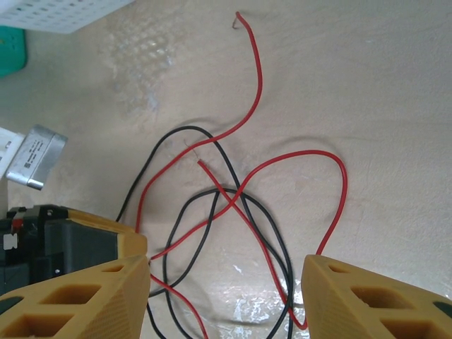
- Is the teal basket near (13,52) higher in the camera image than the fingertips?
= Yes
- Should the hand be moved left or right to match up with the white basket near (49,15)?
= left
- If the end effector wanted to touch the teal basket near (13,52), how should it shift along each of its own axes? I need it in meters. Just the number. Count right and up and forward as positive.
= -0.263, 0.046, 0.293
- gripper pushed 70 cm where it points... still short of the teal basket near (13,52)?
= No
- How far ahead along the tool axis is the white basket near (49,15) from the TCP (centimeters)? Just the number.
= 22.3
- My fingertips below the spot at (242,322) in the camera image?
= No
